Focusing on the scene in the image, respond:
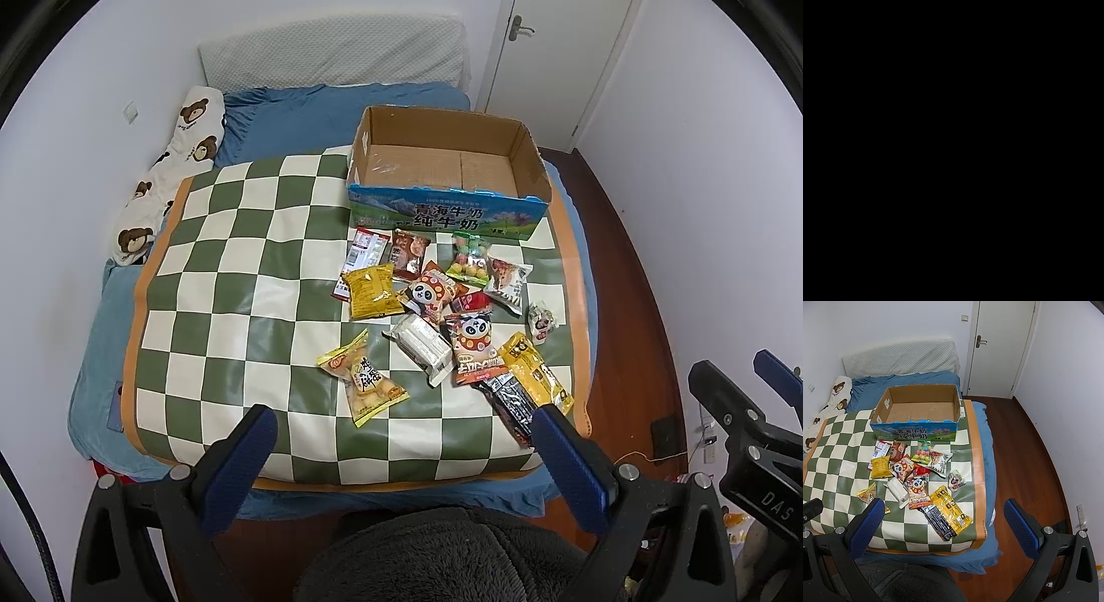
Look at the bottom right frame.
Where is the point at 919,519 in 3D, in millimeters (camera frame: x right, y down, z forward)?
(-94, 190, 359)

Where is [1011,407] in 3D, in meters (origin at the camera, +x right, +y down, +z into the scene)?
(0.897, -0.671, 1.992)

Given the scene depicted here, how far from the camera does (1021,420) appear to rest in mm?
1847

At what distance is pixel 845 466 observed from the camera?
0.42 m

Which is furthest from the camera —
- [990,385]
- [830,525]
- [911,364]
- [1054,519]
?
[990,385]

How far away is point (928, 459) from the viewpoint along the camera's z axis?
437 mm

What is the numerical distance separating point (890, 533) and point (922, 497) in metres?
0.15

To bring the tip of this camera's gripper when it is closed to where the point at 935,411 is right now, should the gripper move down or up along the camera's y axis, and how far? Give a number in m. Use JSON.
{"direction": "up", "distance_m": 0.201}

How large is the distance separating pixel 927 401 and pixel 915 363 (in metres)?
1.26

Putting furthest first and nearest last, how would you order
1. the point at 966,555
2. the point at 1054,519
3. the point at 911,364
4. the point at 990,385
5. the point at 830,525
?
the point at 990,385
the point at 911,364
the point at 1054,519
the point at 966,555
the point at 830,525

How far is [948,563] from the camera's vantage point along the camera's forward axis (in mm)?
458

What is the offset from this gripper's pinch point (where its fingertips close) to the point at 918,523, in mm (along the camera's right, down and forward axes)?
(-86, 159, 225)

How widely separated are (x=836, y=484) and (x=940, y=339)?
1655 mm

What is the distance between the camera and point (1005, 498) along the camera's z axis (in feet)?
4.08

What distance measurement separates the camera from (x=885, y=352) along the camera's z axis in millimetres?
1225

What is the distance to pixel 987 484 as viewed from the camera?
1.466ft

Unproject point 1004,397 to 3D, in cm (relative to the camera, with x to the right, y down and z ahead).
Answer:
(84.2, -89.6, 212.5)

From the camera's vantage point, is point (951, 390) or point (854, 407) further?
point (854, 407)

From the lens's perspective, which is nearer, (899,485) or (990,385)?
(899,485)

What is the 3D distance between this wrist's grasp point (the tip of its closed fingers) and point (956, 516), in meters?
0.26

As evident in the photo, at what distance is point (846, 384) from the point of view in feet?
3.71

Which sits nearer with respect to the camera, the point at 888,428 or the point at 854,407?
the point at 888,428

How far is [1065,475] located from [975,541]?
5.004 ft

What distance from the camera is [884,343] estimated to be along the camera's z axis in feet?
3.74

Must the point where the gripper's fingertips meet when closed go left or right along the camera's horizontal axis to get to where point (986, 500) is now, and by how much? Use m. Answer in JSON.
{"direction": "right", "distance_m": 0.107}

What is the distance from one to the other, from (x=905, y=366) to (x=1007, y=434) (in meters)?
1.49

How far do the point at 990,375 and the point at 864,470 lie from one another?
1.96 meters
